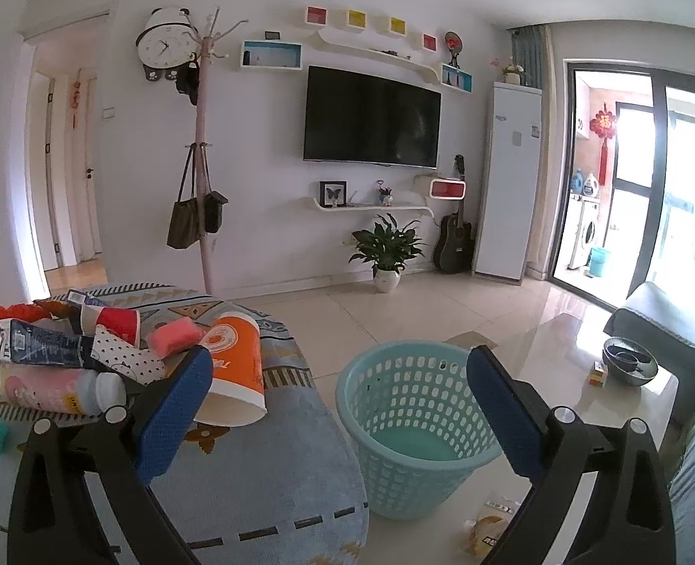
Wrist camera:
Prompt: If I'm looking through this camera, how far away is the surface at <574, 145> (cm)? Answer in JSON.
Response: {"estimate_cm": 212.8}

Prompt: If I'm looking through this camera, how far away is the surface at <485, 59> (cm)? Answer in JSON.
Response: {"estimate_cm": 208.0}

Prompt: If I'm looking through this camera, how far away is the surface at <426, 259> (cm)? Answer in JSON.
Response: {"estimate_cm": 256.0}

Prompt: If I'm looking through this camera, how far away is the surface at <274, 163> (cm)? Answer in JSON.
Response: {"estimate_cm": 175.0}

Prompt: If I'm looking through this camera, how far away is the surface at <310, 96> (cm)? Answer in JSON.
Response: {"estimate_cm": 162.6}

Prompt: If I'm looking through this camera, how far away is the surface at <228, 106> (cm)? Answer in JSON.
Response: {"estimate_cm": 148.4}

